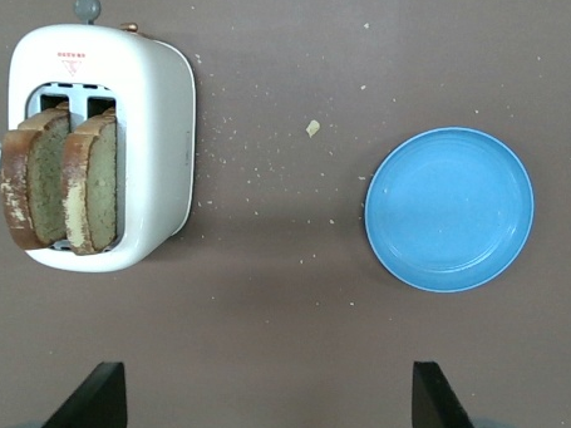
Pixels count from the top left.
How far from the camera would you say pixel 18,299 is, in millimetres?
It's 641 mm away.
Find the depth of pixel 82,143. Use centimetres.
The depth is 36.5 cm.
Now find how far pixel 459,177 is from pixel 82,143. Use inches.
approx 16.3 in
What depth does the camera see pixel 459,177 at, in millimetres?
Around 571 mm.
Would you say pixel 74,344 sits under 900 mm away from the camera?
yes
